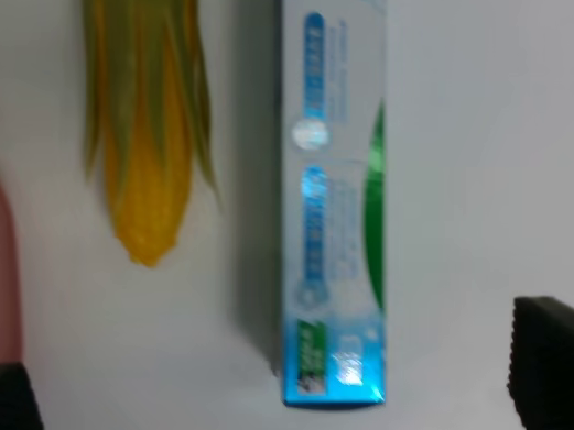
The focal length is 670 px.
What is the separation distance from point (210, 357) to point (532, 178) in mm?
156

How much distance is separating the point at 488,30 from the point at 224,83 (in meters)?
0.116

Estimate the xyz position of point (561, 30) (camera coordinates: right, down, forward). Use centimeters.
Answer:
(11.9, -8.0, 29.2)

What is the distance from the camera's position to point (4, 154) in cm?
27.3

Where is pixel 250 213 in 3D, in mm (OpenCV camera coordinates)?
(-15, 0, 280)

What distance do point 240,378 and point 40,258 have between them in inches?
3.70

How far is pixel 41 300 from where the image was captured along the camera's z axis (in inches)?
10.66

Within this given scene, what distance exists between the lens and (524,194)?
28.7 cm

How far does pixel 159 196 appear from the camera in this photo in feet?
0.902

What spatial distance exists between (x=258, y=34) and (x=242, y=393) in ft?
0.491

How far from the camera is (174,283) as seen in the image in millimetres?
275

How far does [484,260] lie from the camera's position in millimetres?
284

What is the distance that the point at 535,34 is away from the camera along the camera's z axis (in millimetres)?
291

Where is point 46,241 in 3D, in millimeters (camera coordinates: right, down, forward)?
(-96, 11, 272)

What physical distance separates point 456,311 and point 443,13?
0.419ft

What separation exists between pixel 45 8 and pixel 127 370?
0.493 ft

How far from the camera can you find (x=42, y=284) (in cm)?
27.1

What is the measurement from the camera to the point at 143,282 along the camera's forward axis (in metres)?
0.274
